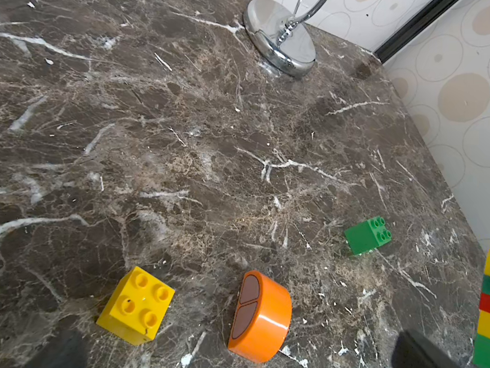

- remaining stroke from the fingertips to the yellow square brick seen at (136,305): 3 inches.
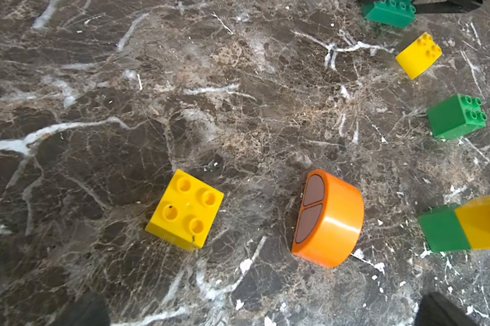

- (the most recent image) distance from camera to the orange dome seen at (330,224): 8 inches.
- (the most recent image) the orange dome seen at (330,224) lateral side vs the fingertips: Right.
